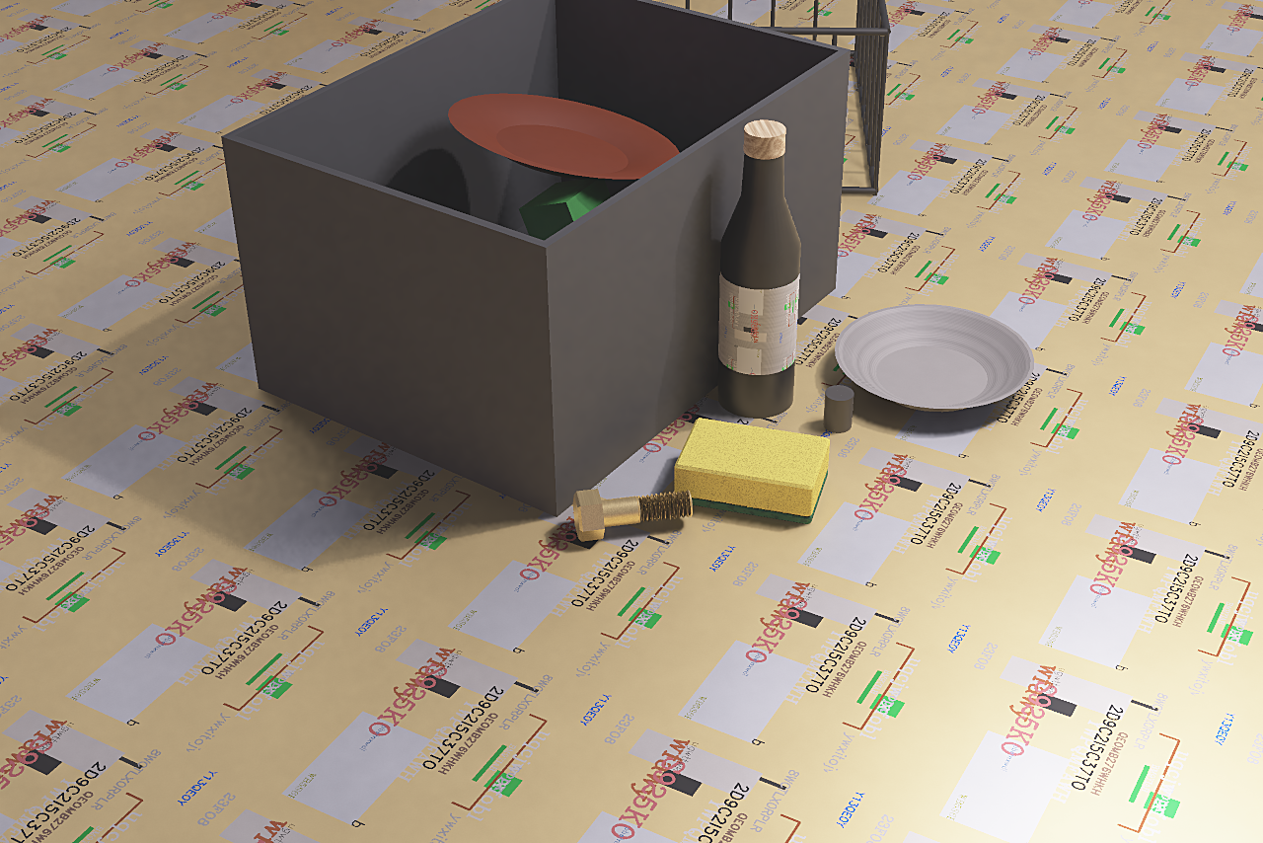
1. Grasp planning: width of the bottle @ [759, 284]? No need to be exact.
6 centimetres.
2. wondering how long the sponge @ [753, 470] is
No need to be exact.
11 centimetres.
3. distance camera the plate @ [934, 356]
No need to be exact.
147 centimetres.
